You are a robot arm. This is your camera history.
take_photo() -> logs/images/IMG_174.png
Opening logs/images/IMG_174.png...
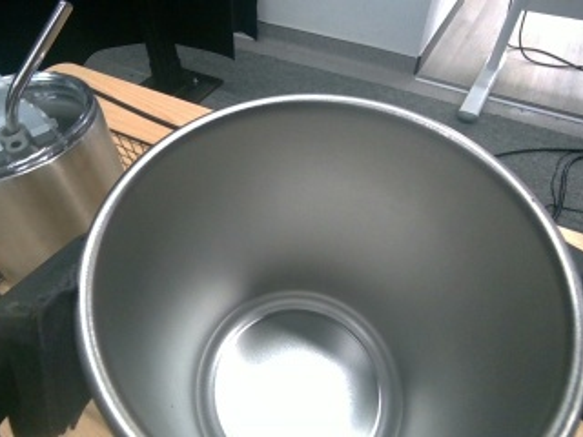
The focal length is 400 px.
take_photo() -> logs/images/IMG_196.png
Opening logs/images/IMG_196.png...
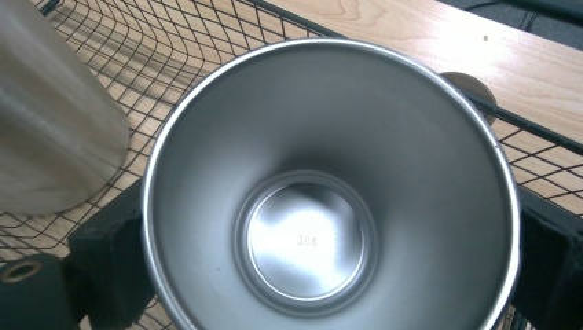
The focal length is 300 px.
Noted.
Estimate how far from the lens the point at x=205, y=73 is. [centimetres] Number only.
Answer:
20.6
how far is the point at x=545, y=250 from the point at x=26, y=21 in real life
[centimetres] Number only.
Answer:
17.5
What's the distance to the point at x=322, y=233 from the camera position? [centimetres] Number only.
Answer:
10.9
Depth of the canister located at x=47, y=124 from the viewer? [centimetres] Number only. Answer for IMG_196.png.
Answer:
12.8
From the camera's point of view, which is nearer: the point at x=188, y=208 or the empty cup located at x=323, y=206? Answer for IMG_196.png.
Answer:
point at x=188, y=208
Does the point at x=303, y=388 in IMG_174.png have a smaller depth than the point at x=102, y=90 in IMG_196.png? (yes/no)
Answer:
Yes
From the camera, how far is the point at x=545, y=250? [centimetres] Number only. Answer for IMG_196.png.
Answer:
6.3
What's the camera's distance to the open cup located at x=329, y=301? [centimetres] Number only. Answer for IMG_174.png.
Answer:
11.3
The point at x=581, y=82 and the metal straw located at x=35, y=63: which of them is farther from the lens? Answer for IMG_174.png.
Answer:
point at x=581, y=82
